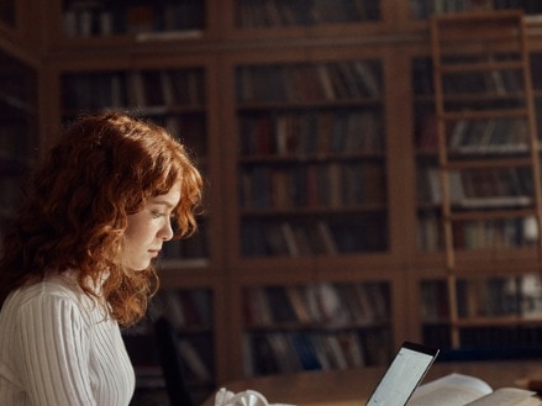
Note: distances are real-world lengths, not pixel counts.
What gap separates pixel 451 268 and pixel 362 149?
76cm

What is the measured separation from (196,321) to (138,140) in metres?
3.88

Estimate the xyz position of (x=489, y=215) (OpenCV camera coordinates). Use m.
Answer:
(1.09, 0.06, 5.52)

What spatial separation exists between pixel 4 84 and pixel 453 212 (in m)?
2.28

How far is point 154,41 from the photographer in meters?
5.67

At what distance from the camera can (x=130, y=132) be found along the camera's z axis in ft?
5.84

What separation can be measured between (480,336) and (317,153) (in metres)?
1.23

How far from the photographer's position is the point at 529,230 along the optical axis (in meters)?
5.49

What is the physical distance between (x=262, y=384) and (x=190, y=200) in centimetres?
142

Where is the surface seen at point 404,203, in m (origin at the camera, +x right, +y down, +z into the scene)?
(0.67, 0.00, 5.55)

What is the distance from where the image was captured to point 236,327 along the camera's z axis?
5.55m

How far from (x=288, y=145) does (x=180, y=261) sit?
2.64 feet

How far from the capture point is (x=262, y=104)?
5.66m

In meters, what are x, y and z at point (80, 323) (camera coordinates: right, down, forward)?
(-0.28, 0.18, 1.64)

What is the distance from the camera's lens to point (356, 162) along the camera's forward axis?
563 centimetres

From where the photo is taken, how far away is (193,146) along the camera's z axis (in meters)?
5.65

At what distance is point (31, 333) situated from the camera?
1600 mm

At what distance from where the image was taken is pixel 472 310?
548cm
